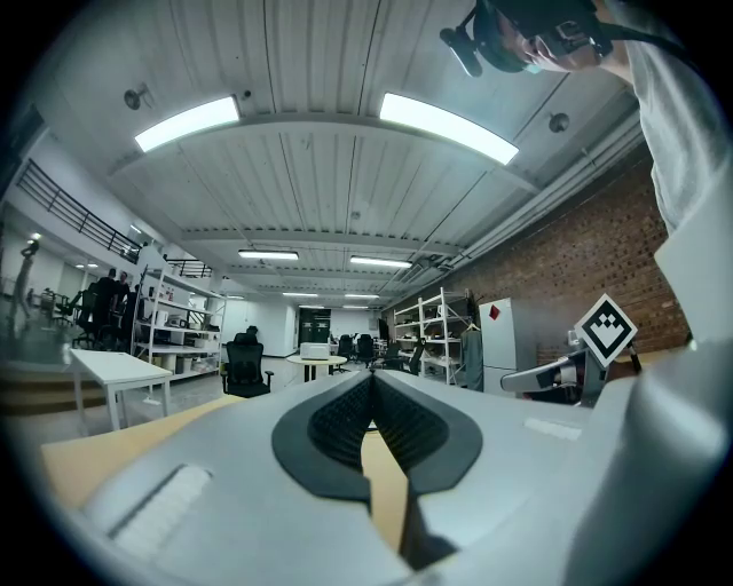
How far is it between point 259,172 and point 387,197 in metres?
1.602

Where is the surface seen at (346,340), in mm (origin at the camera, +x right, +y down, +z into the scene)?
(-657, 1610, 5007)

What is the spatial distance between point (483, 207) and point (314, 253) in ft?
10.757

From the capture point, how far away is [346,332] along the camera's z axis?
525.2 centimetres

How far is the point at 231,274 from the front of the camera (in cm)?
397.4

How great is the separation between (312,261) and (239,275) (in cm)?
224.0

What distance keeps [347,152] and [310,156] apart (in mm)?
384

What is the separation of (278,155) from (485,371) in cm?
354.8

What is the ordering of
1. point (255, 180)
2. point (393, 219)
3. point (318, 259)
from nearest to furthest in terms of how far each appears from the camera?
1. point (255, 180)
2. point (393, 219)
3. point (318, 259)

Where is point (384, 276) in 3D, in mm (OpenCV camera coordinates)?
(439, -294, 4726)

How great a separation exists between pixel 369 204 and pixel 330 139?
1.029 metres

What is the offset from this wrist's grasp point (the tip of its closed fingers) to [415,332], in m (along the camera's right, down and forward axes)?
(1.289, 1.212, 4.487)

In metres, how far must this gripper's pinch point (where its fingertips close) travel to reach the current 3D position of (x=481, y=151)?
1.704

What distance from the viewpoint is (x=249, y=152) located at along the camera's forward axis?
1.300m

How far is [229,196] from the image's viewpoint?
1.827 meters

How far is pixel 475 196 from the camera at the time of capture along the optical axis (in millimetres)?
1940

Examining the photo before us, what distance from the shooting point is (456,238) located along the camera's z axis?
2.996 meters

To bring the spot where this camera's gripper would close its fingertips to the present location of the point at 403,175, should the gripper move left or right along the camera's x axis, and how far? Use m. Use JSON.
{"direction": "right", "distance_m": 0.396}

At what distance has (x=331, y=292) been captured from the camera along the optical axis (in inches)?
197.28

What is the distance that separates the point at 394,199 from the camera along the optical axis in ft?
7.000

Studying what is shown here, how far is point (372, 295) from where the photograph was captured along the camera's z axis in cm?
505.4

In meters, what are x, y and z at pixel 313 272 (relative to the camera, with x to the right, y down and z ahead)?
(-1.484, -0.379, 4.506)

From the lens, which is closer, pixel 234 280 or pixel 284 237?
pixel 284 237

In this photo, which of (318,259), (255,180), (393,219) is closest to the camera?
(255,180)

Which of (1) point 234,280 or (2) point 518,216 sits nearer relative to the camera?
(2) point 518,216

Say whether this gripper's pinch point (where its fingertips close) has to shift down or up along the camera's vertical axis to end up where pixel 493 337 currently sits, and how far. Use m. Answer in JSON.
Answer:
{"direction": "down", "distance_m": 0.586}
